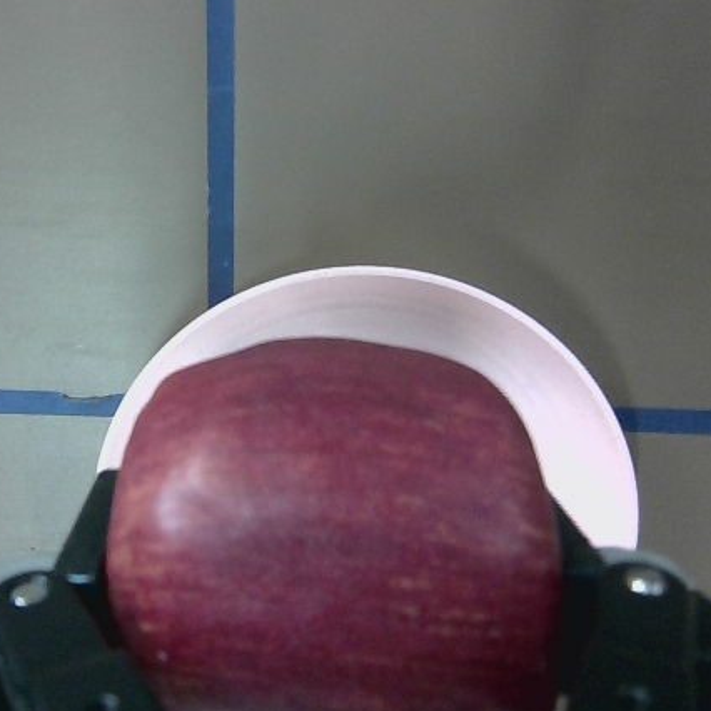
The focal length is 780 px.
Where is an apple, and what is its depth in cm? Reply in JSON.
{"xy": [336, 553], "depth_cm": 10.6}
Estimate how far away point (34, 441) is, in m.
0.315
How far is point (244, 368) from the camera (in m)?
0.133
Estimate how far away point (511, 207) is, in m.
0.284
